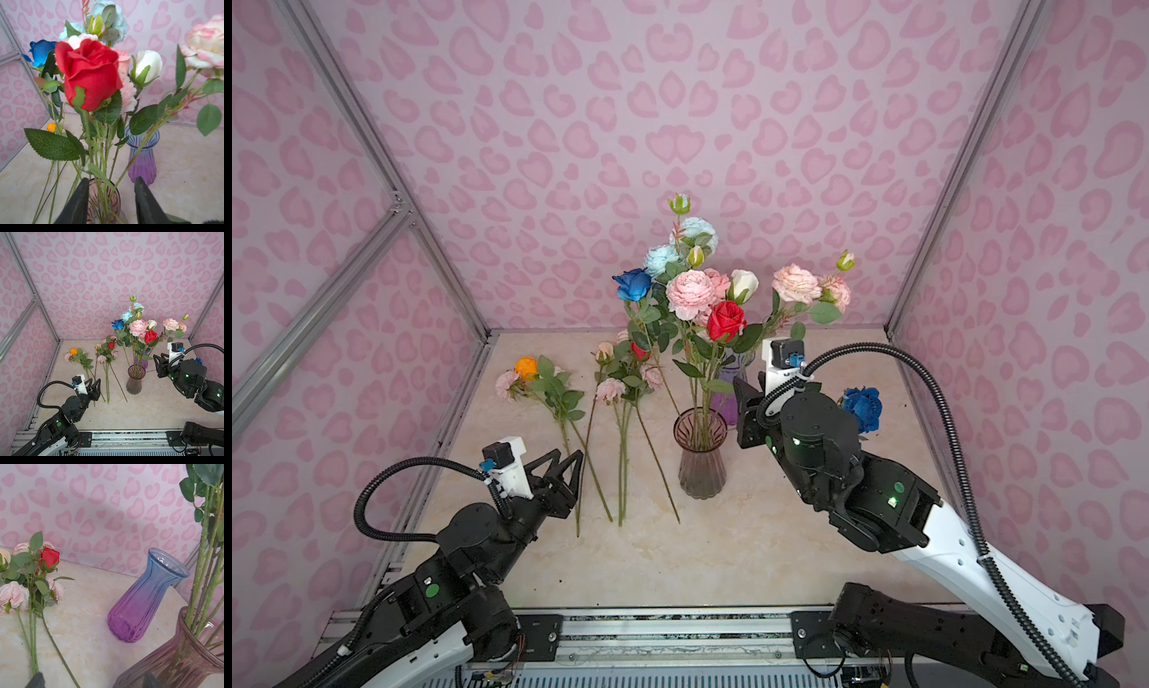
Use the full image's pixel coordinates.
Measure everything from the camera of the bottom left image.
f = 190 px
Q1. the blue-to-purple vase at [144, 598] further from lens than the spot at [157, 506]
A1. nope

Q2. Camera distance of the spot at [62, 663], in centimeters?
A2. 35.7 cm

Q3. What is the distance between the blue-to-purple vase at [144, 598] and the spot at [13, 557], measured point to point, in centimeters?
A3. 35.6 cm

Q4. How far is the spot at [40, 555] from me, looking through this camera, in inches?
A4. 17.7 in

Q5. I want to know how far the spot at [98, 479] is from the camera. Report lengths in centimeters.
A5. 58.6 cm

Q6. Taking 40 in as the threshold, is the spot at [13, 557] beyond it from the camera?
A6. nope

